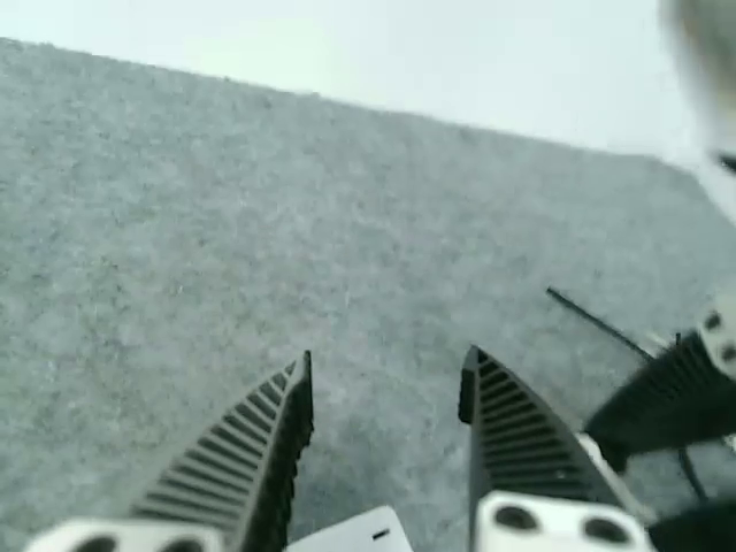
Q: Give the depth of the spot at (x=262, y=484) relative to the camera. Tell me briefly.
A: Depth: 84 millimeters.
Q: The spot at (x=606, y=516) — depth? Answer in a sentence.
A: It's 74 millimeters away.
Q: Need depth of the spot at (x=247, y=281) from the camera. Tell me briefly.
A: Somewhere near 271 millimeters.
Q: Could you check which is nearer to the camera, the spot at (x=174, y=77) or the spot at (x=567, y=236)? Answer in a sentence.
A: I'd say the spot at (x=174, y=77).
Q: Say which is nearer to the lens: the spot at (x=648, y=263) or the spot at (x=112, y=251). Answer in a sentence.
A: The spot at (x=112, y=251) is in front.
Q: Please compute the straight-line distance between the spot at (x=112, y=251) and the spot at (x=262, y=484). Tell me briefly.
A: Approximately 204 millimeters.
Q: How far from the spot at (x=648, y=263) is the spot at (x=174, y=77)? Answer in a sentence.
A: They're about 431 millimeters apart.
